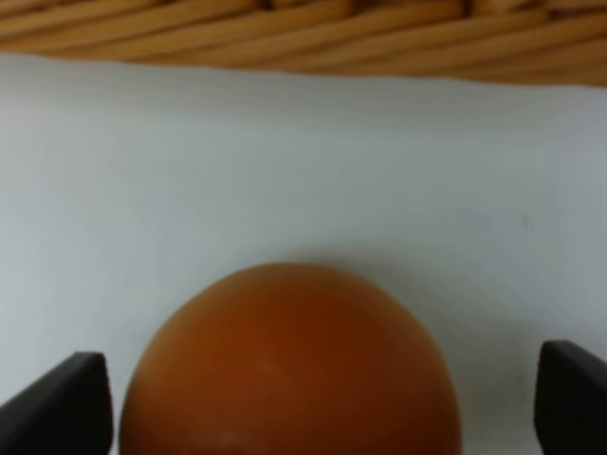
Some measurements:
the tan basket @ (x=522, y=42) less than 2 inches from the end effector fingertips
no
